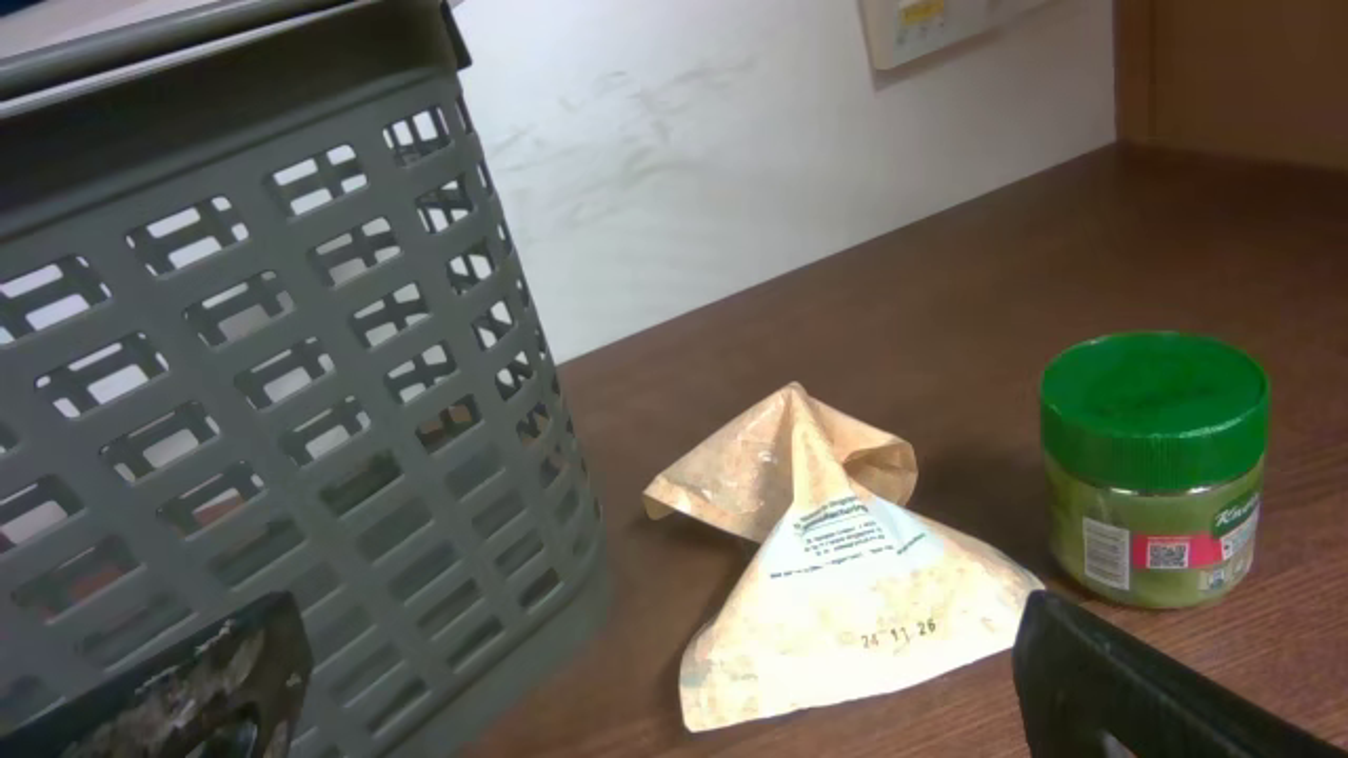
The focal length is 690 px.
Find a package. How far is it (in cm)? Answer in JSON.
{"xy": [873, 601], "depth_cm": 24.5}
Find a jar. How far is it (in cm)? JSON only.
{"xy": [1153, 396], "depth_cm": 23.2}
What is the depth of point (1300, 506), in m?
0.27
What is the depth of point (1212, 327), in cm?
38.4
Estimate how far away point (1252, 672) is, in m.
0.23
